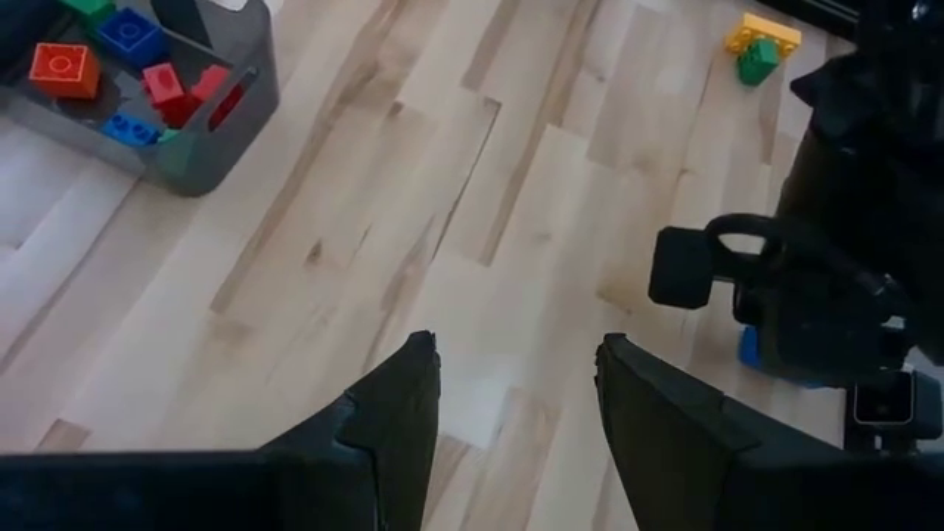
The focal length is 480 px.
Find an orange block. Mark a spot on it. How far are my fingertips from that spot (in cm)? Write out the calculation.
Where the fingertips would meet: at (520, 354), depth: about 11.0 cm
Orange block: at (67, 68), depth: about 34.7 cm
Forward = object depth - fingertip depth = 34.7 - 11.0 = 23.7 cm
Right of the fingertips: about -31.0 cm
Down from the fingertips: about -16.7 cm
Straight-line distance = sqrt(forward^2 + right^2 + down^2) = sqrt(23.7^2 + (-31.0)^2 + (-16.7)^2) = 42.4 cm
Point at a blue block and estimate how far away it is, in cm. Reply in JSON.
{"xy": [133, 36], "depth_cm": 36.8}
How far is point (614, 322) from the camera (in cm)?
38.3
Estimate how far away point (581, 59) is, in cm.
47.0
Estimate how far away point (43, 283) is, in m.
0.32
